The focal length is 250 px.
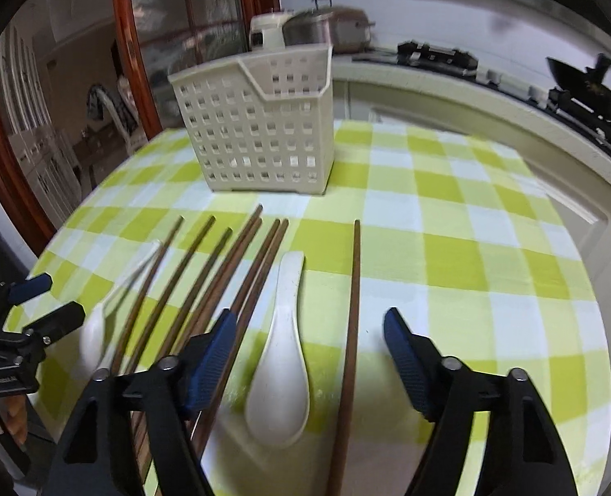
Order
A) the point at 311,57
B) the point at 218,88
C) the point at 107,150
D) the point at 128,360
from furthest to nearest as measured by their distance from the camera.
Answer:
the point at 107,150 → the point at 311,57 → the point at 218,88 → the point at 128,360

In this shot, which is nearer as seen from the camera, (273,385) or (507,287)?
(273,385)

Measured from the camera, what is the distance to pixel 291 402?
4.57 inches

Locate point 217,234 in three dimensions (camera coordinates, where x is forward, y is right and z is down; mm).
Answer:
(235, -85, -13)

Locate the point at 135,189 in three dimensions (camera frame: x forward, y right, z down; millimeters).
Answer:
(337, -277, -97)

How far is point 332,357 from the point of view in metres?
0.147

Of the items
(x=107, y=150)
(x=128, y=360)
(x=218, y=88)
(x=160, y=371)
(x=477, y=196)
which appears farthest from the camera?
(x=107, y=150)

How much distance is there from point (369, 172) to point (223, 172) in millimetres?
169

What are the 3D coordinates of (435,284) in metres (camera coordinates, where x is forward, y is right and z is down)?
(0.173, 0.100, 0.028)

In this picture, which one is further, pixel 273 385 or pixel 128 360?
pixel 128 360

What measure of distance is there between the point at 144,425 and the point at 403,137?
1.529ft

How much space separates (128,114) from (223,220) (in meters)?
2.464

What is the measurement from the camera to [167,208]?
280 mm

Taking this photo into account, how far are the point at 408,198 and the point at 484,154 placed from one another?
21.8 centimetres

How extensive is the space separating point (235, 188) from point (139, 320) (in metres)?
0.177

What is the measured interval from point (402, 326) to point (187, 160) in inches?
16.04

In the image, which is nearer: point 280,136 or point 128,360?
point 128,360

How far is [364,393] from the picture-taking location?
0.129 metres

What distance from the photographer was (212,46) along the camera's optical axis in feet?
3.136

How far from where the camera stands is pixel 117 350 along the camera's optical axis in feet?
0.505

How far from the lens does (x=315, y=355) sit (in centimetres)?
14.9

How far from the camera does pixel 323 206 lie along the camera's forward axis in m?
0.247

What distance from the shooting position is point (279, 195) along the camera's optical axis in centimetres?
26.7
